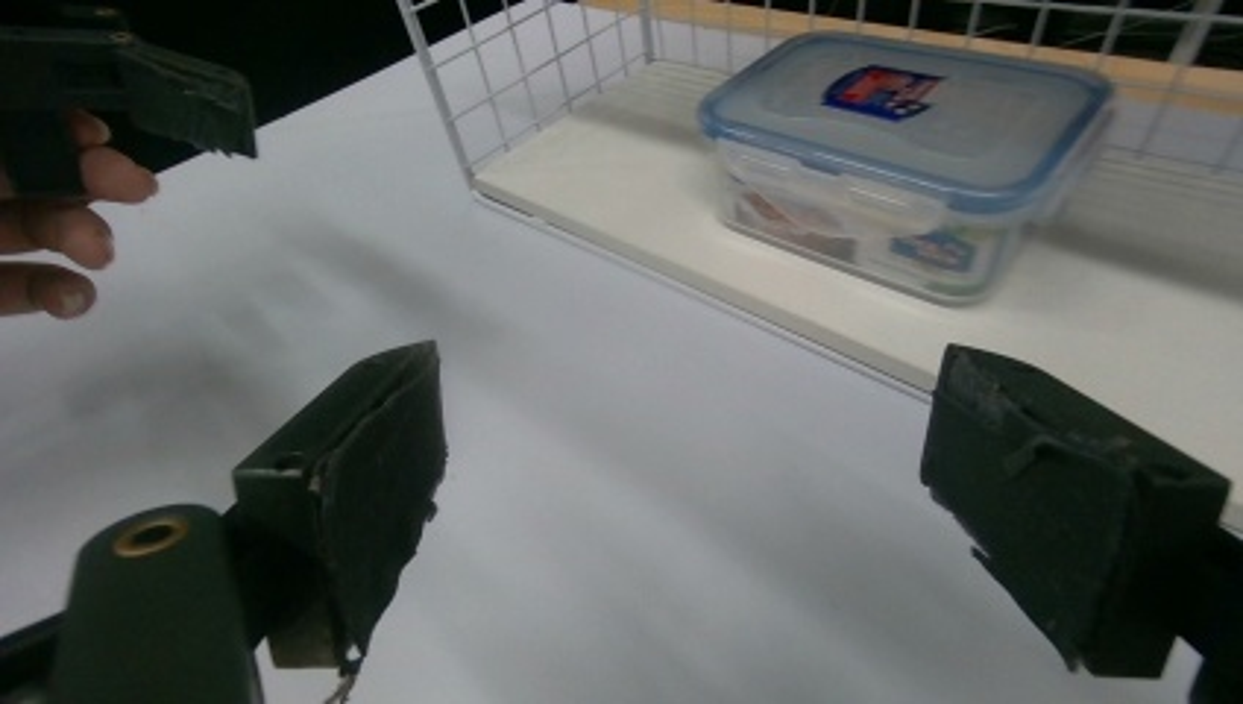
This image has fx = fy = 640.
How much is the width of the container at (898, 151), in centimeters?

Around 11.8 cm.

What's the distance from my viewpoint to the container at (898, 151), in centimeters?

Around 20.2 cm.

